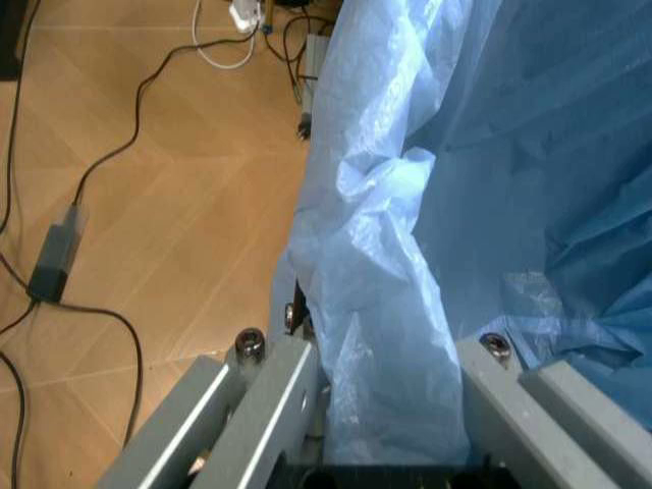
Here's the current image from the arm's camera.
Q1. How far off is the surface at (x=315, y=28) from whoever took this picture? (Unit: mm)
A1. I'd say 1114 mm.

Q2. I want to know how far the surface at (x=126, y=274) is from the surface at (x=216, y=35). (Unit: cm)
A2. approx 63.1 cm

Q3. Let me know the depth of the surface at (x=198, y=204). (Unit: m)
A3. The depth is 0.827 m.

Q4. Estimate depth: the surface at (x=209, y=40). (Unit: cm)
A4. Somewhere near 102.9 cm.

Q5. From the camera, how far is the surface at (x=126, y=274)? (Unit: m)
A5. Close to 0.739 m.

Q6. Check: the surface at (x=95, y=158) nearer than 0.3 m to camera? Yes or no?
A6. no

